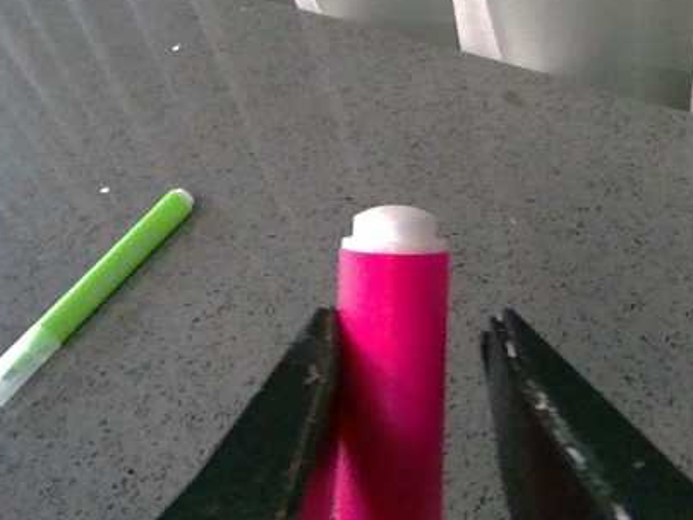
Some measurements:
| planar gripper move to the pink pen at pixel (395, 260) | Left by 0.1 centimetres, up by 1.6 centimetres. |
